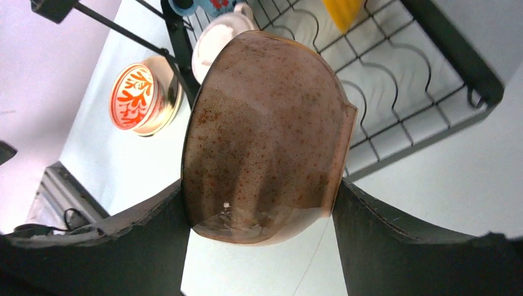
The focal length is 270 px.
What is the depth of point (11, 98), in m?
0.58
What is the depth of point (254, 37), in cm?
12.5
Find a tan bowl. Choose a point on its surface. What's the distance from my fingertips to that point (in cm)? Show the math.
Where the fingertips would meet: at (262, 180), depth ≈ 14.9 cm
Tan bowl: at (273, 116), depth ≈ 10.5 cm
Forward = object depth - fingertip depth = 10.5 - 14.9 = -4.4 cm
Right of the fingertips ≈ 0.5 cm
Down from the fingertips ≈ -3.0 cm
Distance = √(forward² + right² + down²) = √((-4.4)² + 0.5² + (-3.0)²) = 5.3 cm
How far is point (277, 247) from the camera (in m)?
0.34
